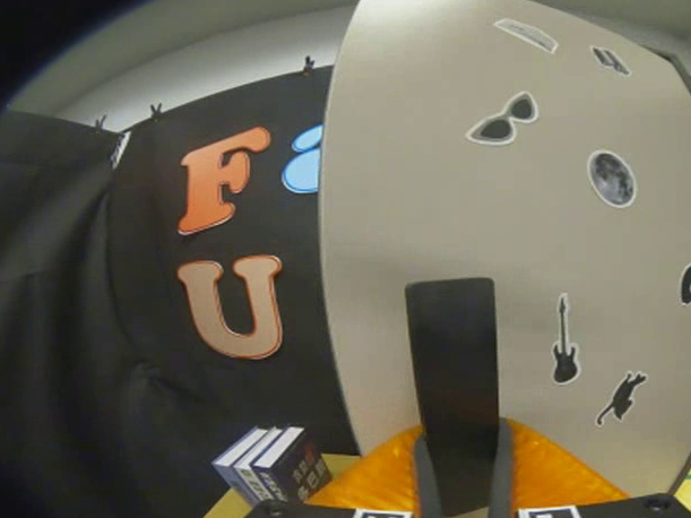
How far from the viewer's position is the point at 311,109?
1.018m

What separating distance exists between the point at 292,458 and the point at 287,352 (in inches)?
15.82

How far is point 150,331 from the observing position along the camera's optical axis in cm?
104.5

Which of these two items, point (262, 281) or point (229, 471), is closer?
point (229, 471)

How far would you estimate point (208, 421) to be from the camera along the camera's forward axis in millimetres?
974

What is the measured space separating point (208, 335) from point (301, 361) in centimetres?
29.5

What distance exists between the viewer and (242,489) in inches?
19.40

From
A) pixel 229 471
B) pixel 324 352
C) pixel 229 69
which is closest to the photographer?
pixel 229 471

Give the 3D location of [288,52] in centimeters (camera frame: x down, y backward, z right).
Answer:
(-92.4, -124.8, -30.4)

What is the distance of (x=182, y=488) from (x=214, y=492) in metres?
0.117

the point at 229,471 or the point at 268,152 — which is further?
the point at 268,152

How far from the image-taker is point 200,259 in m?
1.017

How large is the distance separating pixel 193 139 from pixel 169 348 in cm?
74.9

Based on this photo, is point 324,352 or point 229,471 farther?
point 324,352

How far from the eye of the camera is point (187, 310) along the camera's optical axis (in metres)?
1.016

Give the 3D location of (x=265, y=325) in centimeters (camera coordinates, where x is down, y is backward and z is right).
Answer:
(18.6, -94.0, -21.5)

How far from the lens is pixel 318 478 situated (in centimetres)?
57.2

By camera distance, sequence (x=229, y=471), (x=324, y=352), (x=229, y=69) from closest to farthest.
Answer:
(x=229, y=471), (x=324, y=352), (x=229, y=69)

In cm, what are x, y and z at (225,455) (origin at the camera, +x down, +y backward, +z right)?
(35.6, -52.7, -23.4)

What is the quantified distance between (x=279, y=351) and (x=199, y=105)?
1.012m

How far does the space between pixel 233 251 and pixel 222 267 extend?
0.058 m

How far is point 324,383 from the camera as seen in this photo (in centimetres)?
89.1

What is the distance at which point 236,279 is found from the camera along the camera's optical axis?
97.2 cm
